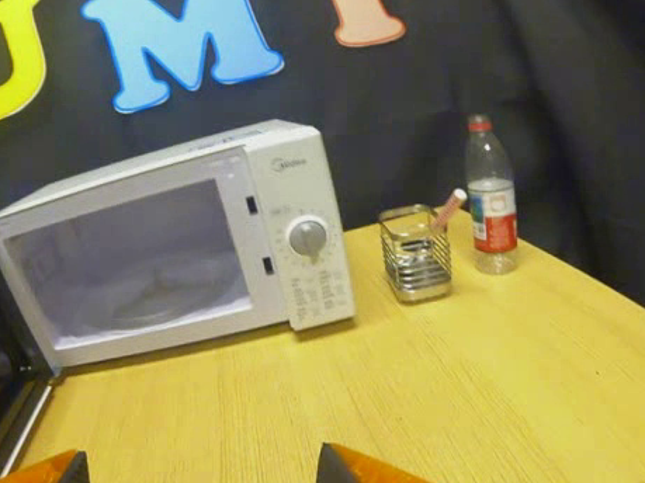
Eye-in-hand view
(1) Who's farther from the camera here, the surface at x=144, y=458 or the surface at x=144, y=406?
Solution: surface at x=144, y=406
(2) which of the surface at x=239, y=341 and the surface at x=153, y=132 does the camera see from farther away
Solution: surface at x=153, y=132
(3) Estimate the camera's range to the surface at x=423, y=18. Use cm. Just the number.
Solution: 83.3
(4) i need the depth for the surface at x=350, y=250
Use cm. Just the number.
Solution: 71.0
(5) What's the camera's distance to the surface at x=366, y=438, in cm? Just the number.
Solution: 33.8
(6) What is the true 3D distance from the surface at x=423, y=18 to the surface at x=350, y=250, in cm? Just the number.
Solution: 58.2
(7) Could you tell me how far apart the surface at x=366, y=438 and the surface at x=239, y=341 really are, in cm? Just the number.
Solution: 22.3
